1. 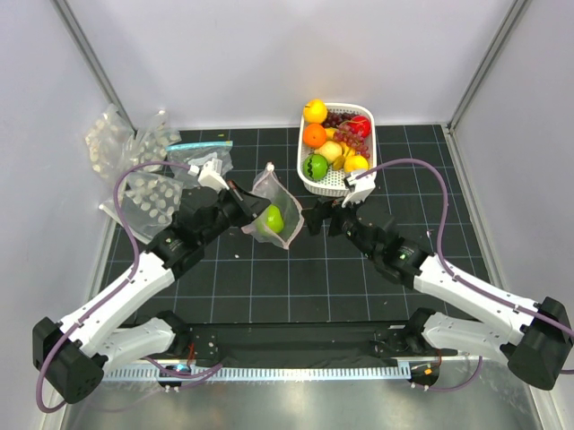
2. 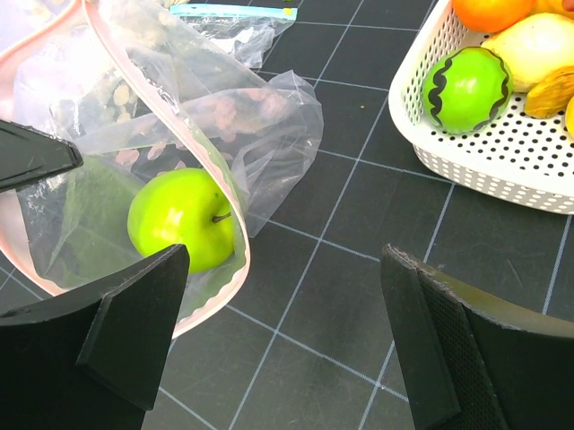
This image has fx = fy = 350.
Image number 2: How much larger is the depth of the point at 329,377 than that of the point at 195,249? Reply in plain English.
About 91 millimeters further away.
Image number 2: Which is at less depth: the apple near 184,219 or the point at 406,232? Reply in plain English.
I'd say the apple near 184,219.
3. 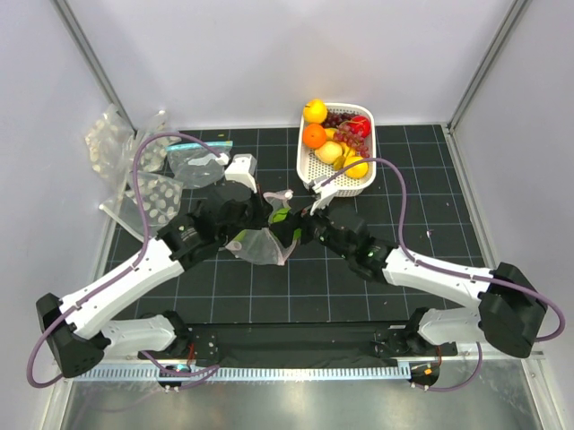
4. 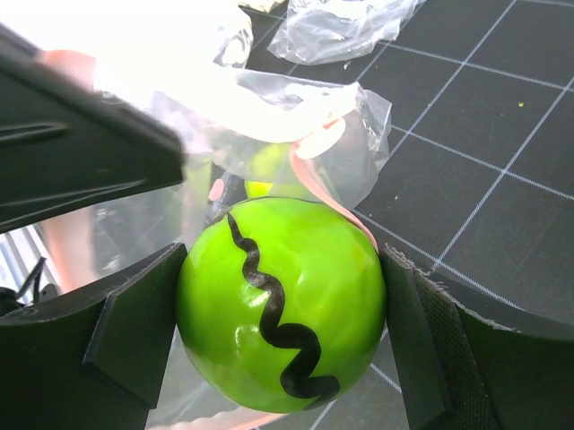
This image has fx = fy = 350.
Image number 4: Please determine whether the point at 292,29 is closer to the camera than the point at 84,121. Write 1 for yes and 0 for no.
0
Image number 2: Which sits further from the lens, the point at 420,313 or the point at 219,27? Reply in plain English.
The farther one is the point at 219,27.
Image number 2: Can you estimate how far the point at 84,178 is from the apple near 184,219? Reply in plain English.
Straight line: 63 millimeters.
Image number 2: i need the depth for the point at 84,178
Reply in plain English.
Estimated at 194 millimeters.
